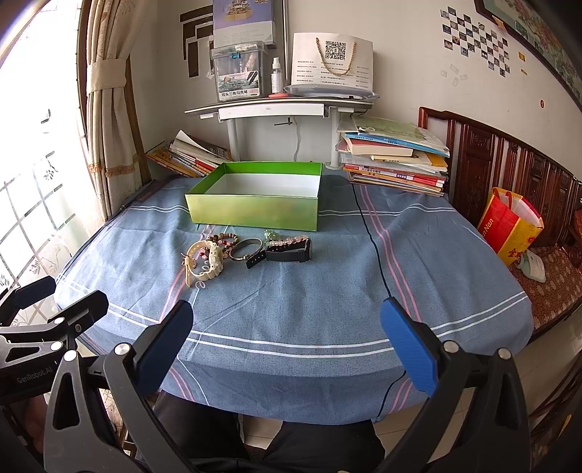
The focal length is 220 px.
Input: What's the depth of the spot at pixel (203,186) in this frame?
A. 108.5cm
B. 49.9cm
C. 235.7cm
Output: B.
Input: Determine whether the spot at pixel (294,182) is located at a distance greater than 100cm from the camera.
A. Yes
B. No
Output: B.
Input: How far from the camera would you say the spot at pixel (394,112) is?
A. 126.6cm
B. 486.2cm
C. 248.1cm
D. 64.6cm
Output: D.
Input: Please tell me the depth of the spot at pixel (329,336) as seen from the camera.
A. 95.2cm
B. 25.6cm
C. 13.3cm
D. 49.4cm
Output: B.
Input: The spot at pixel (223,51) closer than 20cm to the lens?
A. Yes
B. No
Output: B.
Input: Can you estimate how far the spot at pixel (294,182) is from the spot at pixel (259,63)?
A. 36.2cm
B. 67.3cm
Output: A.
